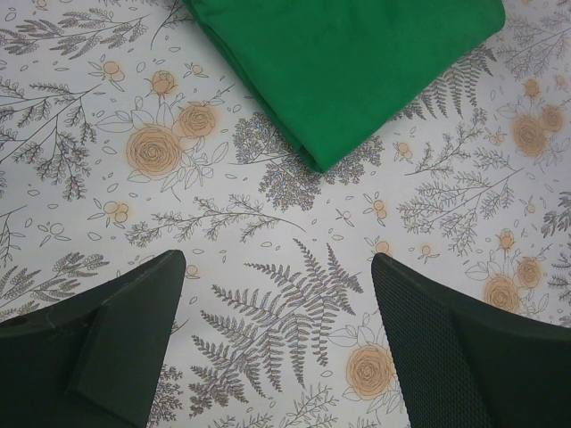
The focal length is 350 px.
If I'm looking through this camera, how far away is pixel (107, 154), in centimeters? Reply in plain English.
From the viewpoint of this photo, pixel (107, 154) is 25.1cm away.
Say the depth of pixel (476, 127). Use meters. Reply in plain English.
The camera sees pixel (476, 127) at a depth of 0.341m.
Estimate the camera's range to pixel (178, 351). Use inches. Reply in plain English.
The range from the camera to pixel (178, 351) is 9.5in.
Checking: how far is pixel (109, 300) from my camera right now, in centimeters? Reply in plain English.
Pixel (109, 300) sits 9.0cm from the camera.
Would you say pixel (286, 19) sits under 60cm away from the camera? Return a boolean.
True
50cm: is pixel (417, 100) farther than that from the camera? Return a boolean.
False
